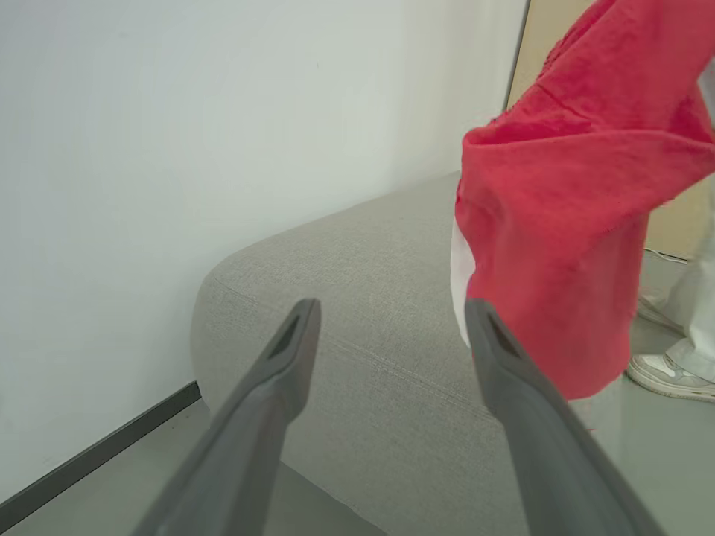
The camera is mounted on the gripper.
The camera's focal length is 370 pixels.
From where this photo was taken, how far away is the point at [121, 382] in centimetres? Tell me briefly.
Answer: Roughly 58.8 centimeters from the viewpoint.
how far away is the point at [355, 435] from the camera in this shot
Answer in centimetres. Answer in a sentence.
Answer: I'd say 38.3 centimeters.
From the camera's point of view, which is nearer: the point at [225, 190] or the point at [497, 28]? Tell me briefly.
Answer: Going with the point at [225, 190].
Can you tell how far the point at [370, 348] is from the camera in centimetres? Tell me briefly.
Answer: Somewhere near 38.1 centimeters.
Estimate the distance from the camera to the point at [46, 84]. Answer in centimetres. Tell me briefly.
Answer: About 39.1 centimeters from the camera.
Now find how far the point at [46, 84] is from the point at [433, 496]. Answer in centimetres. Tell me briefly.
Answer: Best guess: 57.0 centimeters.
